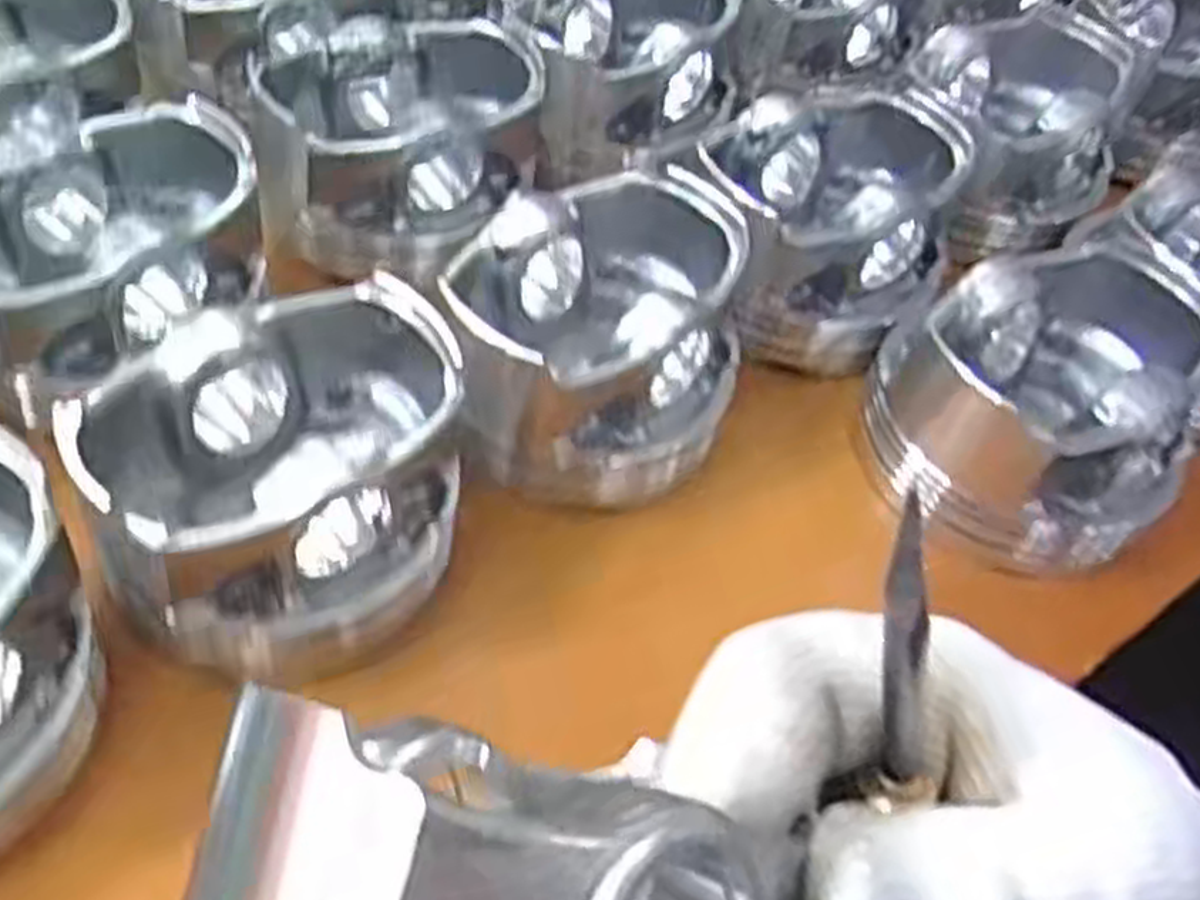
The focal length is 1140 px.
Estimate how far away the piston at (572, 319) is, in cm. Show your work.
Opposite edges: (607, 175), (607, 509)
Real size ~ 8.7 cm
Size in the image = 509 - 175 = 334 px
Distance = focal length * real size / size in the image = 1140 * 8.7 / 334 = 29.7 cm
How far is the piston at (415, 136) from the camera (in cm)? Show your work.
Opposite edges: (255, 150), (540, 150)
Real size ~ 8.4 cm
Size in the image = 540 - 255 = 285 px
Distance = focal length * real size / size in the image = 1140 * 8.4 / 285 = 33.6 cm
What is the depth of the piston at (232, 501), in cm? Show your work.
Opposite edges: (53, 443), (457, 443)
Real size ~ 9.0 cm
Size in the image = 457 - 53 = 404 px
Distance = focal length * real size / size in the image = 1140 * 9.0 / 404 = 25.4 cm
